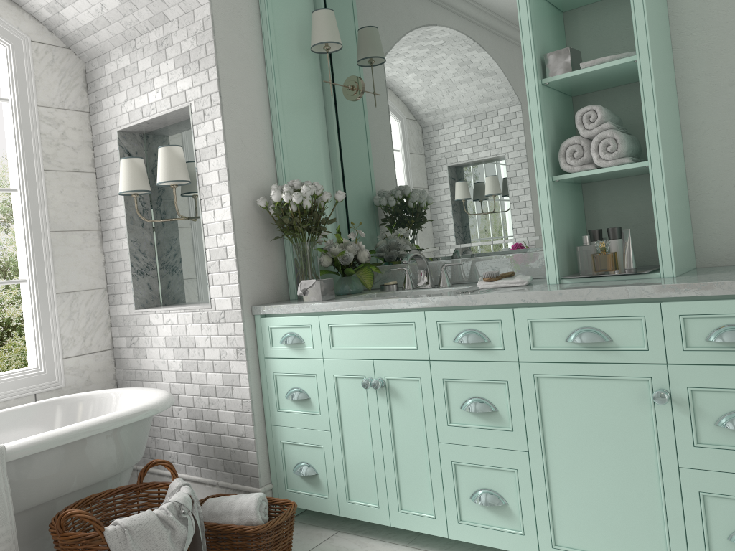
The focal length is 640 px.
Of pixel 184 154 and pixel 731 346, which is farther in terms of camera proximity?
pixel 184 154

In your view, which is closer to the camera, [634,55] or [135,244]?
[634,55]

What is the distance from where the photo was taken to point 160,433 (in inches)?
148

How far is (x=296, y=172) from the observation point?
363 centimetres

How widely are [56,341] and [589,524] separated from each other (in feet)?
9.85

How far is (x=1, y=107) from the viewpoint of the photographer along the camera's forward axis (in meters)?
8.52

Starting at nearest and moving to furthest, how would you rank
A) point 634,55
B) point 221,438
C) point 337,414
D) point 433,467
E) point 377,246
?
point 634,55 < point 433,467 < point 337,414 < point 221,438 < point 377,246

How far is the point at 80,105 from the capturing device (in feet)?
13.0

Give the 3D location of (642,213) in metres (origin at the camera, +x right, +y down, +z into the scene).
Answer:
(1.24, -0.16, 2.86)

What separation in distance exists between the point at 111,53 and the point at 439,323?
265cm

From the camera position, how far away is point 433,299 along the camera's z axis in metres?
2.68

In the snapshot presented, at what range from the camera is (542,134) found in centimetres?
266

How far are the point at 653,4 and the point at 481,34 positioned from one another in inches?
37.1

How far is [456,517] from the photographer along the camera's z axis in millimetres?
2678

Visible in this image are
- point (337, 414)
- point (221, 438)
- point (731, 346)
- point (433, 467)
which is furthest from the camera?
point (221, 438)

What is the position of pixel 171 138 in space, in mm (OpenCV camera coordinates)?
(-1178, -667, 3830)

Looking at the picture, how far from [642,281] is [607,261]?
37.1ft

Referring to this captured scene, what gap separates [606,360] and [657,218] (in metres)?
0.59

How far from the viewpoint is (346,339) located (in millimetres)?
2988

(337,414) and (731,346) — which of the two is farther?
(337,414)

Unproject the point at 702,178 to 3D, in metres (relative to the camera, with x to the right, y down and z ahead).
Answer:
(1.43, -0.30, 2.71)

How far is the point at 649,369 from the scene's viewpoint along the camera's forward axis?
219cm

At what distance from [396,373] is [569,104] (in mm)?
1484
